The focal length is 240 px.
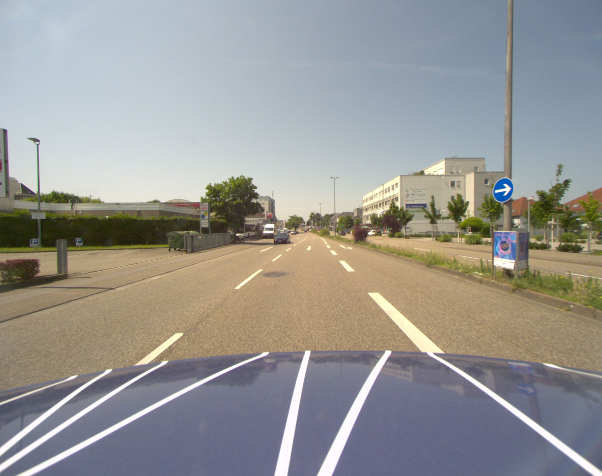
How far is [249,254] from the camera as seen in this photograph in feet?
57.0

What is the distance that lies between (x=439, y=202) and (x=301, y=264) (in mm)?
54551

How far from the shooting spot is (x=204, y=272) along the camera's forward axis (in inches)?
406

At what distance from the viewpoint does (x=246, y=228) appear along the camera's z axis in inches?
1871

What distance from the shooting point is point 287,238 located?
28509 millimetres

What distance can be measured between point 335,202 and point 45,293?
35.9 m

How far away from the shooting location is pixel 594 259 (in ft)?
38.9

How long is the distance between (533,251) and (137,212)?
3578cm

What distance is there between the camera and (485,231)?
141ft

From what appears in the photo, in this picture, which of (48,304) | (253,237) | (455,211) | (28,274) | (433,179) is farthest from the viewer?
(433,179)

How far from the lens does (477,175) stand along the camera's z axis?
167 feet

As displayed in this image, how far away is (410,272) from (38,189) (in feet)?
92.5

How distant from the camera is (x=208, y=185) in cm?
2773

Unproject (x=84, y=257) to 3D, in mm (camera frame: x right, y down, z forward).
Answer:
(-13991, 1246, 15885)

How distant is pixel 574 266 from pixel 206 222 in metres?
25.7

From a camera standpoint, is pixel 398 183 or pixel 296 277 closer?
pixel 296 277

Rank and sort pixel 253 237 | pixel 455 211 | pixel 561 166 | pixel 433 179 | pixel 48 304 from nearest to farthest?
1. pixel 48 304
2. pixel 561 166
3. pixel 455 211
4. pixel 253 237
5. pixel 433 179

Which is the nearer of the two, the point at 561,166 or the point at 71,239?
the point at 561,166

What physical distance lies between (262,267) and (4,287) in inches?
310

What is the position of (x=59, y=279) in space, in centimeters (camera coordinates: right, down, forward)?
(-771, 133, 791)

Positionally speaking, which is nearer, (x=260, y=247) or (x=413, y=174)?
(x=260, y=247)

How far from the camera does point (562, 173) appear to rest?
1508 centimetres

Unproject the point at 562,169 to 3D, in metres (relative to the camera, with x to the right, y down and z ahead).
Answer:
(17.05, -4.47, 14.88)
